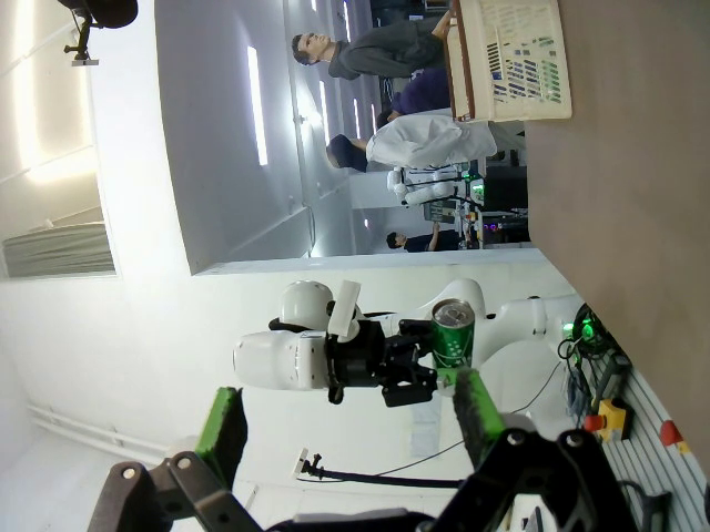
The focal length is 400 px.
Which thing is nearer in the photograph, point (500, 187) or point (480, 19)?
point (480, 19)

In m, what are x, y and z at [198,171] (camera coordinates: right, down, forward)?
(-0.995, -0.647, 2.334)

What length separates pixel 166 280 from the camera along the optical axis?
2.28m

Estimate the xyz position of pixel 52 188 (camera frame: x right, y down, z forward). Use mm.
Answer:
(-2718, -760, 2796)

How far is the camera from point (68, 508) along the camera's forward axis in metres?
2.35

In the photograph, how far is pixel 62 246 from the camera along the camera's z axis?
2489 mm

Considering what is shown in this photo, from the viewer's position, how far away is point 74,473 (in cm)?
275.5

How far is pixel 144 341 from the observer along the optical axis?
249.9 cm

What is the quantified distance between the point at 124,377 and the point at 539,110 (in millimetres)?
3159

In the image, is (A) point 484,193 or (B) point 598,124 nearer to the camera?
(B) point 598,124

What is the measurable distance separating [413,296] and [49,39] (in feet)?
11.92

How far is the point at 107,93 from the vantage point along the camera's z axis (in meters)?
1.94

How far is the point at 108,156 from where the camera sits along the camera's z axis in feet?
6.81

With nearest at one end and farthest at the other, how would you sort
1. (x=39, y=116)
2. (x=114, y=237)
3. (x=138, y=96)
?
1. (x=138, y=96)
2. (x=114, y=237)
3. (x=39, y=116)

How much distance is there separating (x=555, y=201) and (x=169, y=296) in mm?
2233

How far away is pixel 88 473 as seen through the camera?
278.4 cm

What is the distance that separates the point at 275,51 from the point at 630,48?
12.917 feet

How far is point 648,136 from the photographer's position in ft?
1.27

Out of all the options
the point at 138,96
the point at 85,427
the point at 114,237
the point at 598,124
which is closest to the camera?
the point at 598,124

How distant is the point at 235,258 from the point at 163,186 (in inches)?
33.44

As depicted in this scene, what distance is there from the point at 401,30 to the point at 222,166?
1555mm

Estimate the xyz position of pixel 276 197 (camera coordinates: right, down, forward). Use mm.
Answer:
(-731, -704, 3616)
